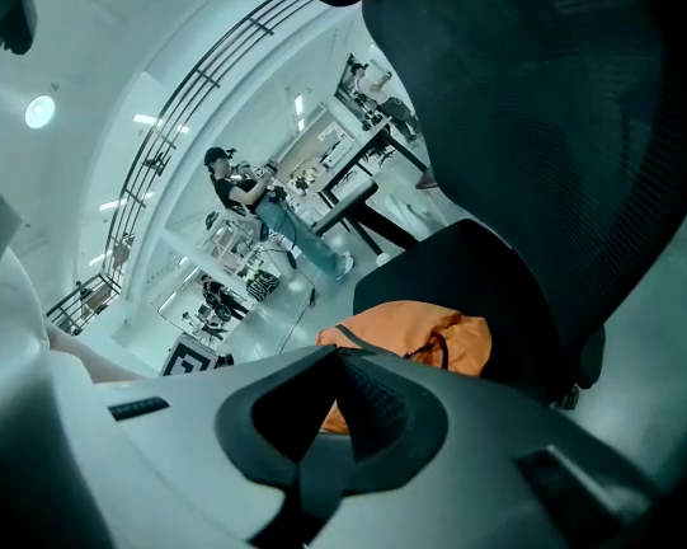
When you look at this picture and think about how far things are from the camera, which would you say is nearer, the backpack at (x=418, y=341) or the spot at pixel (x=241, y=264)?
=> Pretty sure it's the backpack at (x=418, y=341).
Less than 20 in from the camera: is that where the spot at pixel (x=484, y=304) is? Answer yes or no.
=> Yes
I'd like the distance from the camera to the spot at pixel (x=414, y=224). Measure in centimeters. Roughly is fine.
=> 139 cm.
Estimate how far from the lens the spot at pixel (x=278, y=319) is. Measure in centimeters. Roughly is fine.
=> Maybe 233 cm.
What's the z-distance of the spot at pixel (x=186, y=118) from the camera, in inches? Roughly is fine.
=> Depth: 76 in.
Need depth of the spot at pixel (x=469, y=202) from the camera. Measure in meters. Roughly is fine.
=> Estimated at 0.33 m.
